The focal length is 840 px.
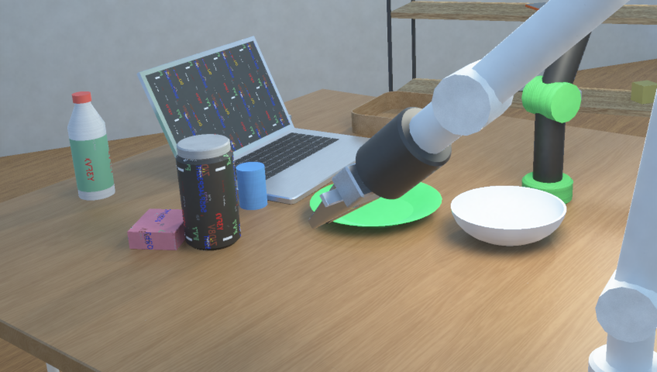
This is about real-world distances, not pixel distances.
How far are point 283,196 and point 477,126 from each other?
63.5 centimetres

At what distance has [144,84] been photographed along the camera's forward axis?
1.43 meters

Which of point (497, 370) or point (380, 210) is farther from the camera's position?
point (380, 210)

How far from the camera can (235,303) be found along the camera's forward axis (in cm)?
105.0

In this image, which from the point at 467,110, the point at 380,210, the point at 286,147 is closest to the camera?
the point at 467,110

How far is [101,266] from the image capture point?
1170 mm

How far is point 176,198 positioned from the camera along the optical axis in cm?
139.9

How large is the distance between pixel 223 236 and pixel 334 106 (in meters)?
0.76

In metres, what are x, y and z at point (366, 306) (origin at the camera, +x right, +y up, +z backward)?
(0.047, -0.147, -1.025)

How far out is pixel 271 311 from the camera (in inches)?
40.42

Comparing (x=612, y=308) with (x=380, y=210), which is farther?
(x=380, y=210)

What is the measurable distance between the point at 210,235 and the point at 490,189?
0.42 m

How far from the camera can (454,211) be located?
1.17 m

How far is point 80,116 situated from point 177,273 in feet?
1.26

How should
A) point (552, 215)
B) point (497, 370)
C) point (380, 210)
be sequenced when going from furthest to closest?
point (380, 210), point (552, 215), point (497, 370)

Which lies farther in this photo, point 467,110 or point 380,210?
point 380,210

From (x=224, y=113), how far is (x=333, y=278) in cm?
56.3

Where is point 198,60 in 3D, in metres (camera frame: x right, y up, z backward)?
(-0.239, 0.232, -1.544)

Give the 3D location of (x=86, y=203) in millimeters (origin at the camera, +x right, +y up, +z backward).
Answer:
(-404, -29, -1400)

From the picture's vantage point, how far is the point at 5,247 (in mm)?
1247

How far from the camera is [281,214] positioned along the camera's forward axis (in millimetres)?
1313

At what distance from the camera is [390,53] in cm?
271.1

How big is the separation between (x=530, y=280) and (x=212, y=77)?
755 mm
